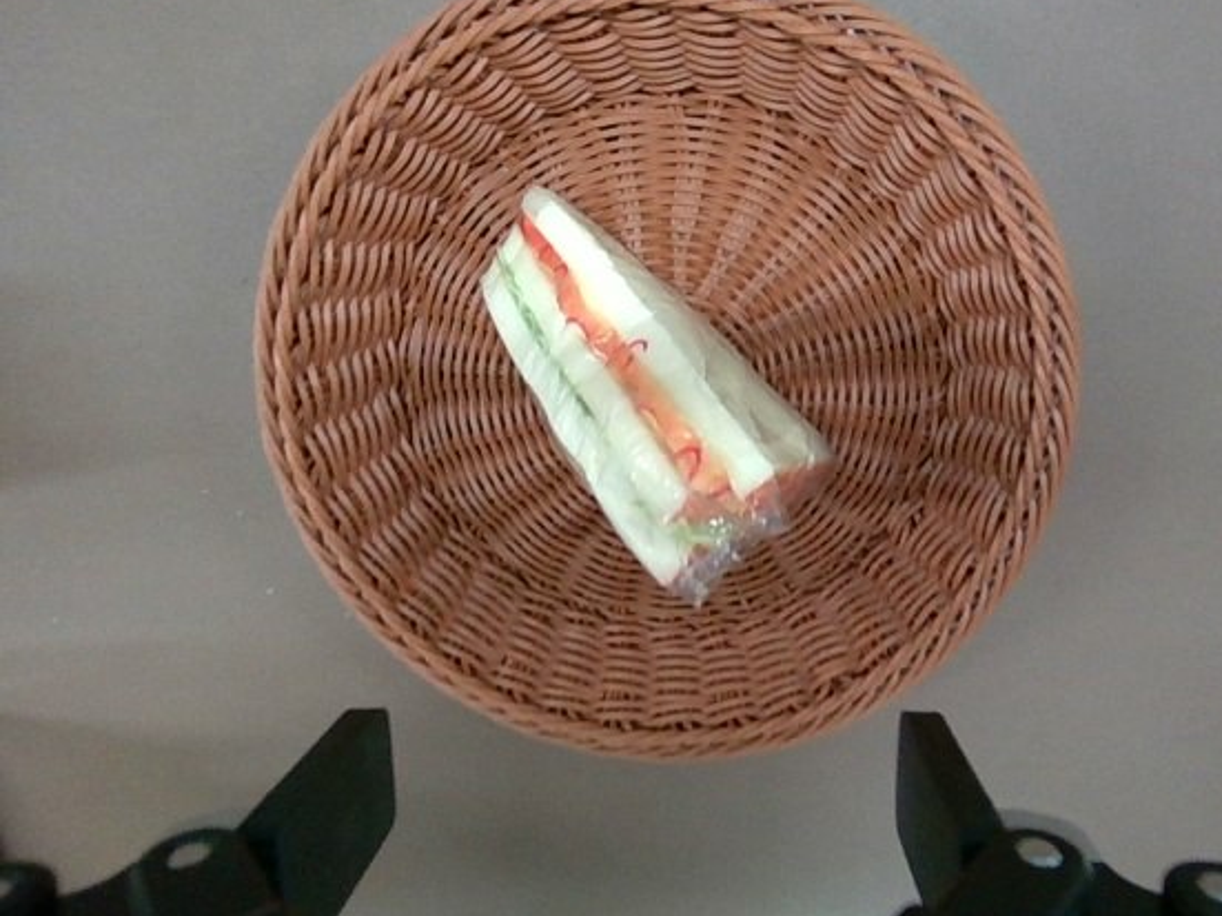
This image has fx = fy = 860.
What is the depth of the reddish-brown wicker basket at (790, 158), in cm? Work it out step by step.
Physical size ≈ 28.9 cm
Opposite edges: (285, 494), (1048, 216)
Apparent size = √((1048 − 285)² + (494 − 216)²) = 812 px
Depth = focal length × physical size ÷ apparent size = 860 × 28.9 ÷ 812 = 30.6 cm
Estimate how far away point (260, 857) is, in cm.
11.1
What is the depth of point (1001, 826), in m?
0.12
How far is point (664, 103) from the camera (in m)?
0.32
